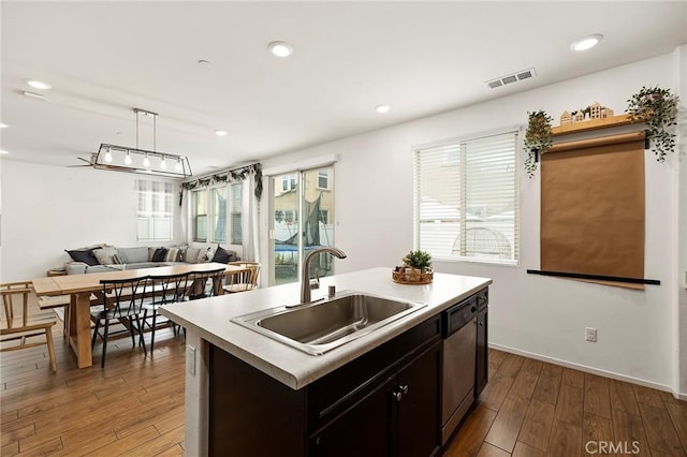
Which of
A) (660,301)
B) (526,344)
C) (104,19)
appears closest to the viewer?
(104,19)

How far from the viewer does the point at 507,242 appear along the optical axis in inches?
126

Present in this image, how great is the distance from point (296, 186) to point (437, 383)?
4.39 meters

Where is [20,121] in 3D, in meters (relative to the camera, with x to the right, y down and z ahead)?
(-4.11, -1.36, 3.85)

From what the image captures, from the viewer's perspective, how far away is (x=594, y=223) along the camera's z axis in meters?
2.66

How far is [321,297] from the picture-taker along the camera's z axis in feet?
5.79

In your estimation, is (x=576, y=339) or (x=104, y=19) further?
(x=576, y=339)

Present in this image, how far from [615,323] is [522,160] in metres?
1.66

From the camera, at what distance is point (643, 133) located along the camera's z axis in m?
2.41

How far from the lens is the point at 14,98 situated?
3150mm

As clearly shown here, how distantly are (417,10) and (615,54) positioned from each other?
5.75ft

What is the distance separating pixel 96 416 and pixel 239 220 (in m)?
4.87

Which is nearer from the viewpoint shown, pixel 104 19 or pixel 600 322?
pixel 104 19

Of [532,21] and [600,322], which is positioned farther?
[600,322]

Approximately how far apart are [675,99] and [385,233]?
288 cm

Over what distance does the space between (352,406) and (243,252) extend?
573cm

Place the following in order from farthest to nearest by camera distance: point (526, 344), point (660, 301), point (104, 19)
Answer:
point (526, 344) → point (660, 301) → point (104, 19)

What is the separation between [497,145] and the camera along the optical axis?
3.23 m

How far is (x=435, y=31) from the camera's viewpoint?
6.97 ft

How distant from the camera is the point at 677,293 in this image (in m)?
2.28

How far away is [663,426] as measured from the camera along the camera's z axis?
1971 mm

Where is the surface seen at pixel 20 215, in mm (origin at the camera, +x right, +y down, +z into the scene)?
(-6392, -266, 5988)

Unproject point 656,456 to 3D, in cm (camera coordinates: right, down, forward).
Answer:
(179, 130, 173)
